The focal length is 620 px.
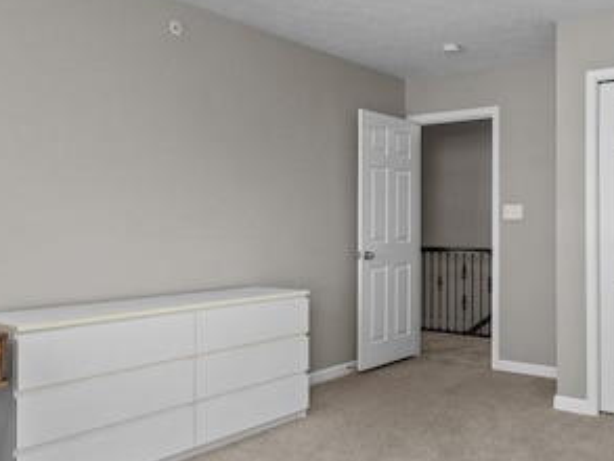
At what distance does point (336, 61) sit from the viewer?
4.67m

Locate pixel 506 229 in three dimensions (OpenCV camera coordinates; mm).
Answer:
(1567, -7, 4693)

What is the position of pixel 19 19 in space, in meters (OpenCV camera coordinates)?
(-1.26, -0.95, 3.09)

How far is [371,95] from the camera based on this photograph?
16.4ft

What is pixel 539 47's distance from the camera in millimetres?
4174

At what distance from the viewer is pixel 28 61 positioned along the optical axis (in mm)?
3108

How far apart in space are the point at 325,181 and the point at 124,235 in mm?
1628

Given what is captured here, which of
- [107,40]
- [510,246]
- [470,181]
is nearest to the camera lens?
[107,40]

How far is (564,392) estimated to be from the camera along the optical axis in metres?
3.62

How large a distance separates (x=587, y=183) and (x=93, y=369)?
278 cm

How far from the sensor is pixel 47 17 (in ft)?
10.4

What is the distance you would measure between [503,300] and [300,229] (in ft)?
5.51

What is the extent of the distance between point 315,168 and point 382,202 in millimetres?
671

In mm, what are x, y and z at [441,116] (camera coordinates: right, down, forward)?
(1134, -953, 5100)

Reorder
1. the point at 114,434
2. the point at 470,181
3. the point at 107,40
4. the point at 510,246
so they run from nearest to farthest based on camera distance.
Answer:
the point at 114,434 → the point at 107,40 → the point at 510,246 → the point at 470,181

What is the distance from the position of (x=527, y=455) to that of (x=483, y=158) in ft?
15.2

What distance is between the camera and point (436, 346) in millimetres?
5769

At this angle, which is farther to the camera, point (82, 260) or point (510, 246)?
point (510, 246)

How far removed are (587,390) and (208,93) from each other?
287 centimetres

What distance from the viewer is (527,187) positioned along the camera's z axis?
4.56m

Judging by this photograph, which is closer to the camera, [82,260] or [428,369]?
[82,260]

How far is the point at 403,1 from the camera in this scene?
345 cm

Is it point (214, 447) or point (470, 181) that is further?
point (470, 181)
